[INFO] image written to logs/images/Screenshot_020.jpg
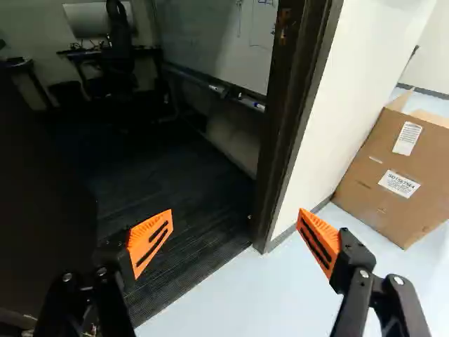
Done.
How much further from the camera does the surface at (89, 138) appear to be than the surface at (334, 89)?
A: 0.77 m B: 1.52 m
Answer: B
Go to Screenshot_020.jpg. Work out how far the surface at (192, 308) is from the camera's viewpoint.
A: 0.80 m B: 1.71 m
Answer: A
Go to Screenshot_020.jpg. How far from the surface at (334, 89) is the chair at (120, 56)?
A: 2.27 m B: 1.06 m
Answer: A
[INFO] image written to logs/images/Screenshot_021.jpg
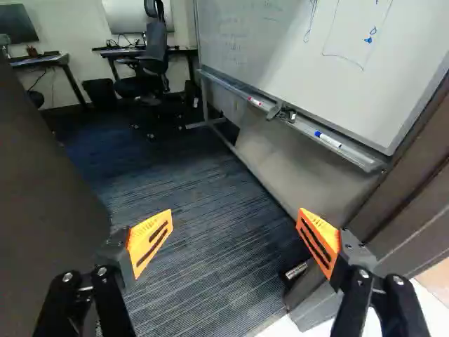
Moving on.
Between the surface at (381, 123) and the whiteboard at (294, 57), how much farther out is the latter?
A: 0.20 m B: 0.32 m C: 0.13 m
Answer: A
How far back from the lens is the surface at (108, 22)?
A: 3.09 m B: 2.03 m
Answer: B
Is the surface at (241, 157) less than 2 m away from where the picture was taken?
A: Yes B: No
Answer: A
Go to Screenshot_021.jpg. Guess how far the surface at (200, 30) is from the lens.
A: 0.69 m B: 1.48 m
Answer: B
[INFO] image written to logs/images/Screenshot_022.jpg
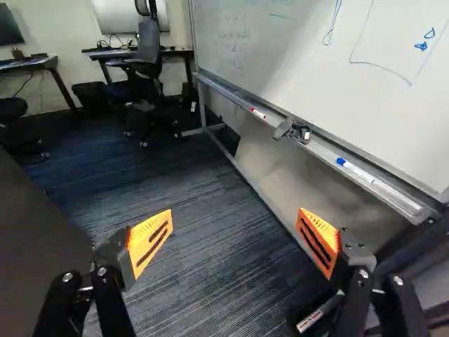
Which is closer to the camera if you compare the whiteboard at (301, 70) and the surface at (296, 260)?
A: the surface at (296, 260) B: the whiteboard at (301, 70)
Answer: B
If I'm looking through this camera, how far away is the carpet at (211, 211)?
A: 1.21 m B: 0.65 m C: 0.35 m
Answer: A
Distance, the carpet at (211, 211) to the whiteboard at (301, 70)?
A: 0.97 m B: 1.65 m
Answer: A
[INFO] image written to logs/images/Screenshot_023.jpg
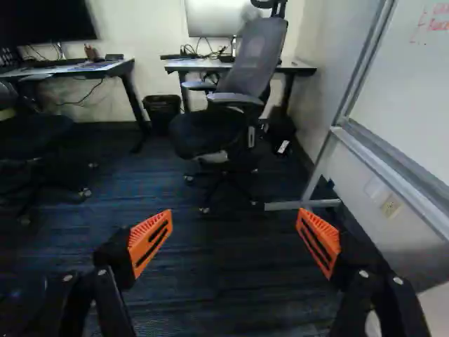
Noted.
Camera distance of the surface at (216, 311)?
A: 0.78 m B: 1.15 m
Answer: A
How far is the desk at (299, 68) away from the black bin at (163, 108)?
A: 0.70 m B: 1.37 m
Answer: B
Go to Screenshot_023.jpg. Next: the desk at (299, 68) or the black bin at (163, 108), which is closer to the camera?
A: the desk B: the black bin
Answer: A
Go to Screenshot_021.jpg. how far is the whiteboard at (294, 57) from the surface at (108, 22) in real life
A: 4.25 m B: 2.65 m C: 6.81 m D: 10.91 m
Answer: B
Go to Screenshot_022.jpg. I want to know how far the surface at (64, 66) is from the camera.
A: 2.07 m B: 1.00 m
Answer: A
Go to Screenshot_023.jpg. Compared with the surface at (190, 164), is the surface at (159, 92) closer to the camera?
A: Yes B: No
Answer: B
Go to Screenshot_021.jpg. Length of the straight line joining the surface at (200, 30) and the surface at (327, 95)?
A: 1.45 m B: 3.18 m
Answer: A
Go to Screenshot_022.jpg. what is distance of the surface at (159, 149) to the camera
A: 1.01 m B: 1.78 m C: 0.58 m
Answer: B
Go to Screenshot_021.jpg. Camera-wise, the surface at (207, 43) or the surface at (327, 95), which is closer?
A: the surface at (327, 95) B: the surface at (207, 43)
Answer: A
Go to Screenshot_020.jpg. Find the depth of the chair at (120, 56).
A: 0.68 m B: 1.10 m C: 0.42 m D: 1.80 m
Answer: D
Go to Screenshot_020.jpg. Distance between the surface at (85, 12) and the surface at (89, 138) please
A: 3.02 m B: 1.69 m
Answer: B
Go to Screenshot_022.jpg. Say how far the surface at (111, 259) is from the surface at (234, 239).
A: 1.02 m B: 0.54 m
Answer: A
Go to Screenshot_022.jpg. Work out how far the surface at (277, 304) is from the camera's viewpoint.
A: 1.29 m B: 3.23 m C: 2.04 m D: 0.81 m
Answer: D
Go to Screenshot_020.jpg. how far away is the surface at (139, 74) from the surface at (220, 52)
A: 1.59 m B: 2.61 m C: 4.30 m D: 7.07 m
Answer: B
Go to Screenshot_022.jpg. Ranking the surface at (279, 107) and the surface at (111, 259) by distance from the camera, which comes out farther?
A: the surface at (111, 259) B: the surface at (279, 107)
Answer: B
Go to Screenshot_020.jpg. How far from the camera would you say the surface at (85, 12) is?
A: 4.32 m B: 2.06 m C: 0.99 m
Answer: B
